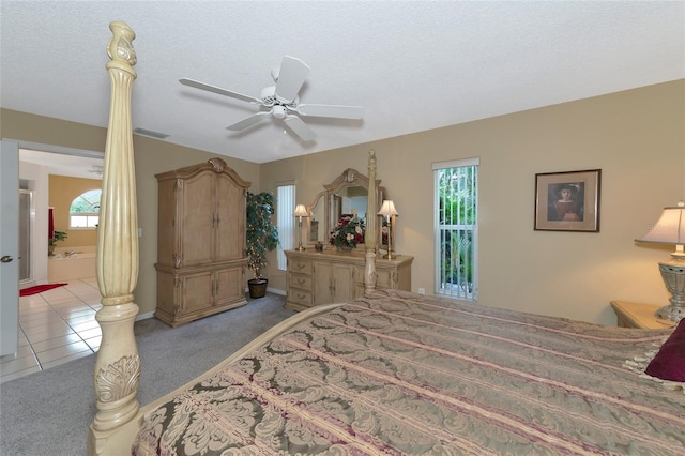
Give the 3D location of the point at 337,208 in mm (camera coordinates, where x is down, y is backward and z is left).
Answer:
(-317, -4277, 77)

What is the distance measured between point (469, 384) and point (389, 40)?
6.57 feet

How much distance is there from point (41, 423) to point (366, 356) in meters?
2.41

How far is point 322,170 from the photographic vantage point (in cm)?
446

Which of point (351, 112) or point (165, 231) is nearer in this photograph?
point (351, 112)

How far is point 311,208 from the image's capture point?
4520 mm

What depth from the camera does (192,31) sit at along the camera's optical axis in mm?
1693

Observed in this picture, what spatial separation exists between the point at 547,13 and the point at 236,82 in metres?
2.22

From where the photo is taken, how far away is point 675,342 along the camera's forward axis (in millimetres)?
1146

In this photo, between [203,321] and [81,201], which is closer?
[203,321]

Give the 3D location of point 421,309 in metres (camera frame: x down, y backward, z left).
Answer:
(0.58, -1.90, -0.56)

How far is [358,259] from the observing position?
3.55 metres

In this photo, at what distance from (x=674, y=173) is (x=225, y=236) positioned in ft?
16.3

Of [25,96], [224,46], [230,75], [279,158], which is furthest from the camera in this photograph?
[279,158]

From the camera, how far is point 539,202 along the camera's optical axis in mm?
2789

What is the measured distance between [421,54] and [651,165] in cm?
227

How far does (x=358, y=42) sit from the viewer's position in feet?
5.87

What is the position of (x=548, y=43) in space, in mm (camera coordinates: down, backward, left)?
(-1245, -1803, -1390)

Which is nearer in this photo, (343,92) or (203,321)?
(343,92)

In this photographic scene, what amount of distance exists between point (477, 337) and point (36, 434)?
289 centimetres

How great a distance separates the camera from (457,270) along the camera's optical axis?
11.0 ft

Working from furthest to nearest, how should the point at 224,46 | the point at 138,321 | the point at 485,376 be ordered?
the point at 138,321, the point at 224,46, the point at 485,376

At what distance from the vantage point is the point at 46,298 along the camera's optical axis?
4625mm
